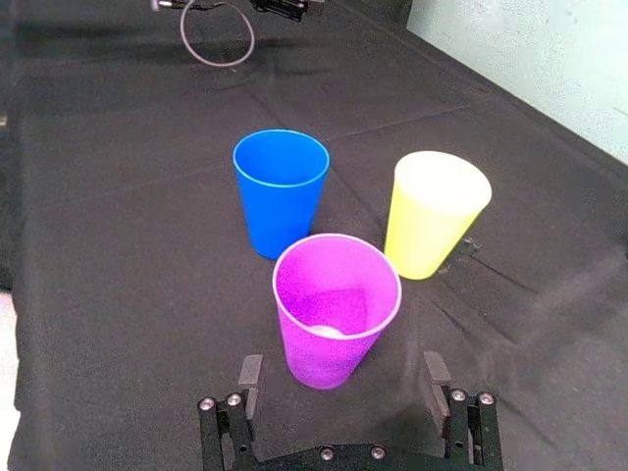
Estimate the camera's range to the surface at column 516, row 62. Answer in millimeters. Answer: 812
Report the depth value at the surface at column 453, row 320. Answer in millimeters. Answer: 282
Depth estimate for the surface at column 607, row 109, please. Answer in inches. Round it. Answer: 27
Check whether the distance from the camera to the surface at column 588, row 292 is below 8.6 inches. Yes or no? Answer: No
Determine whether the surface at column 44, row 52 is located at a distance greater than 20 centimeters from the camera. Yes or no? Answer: Yes
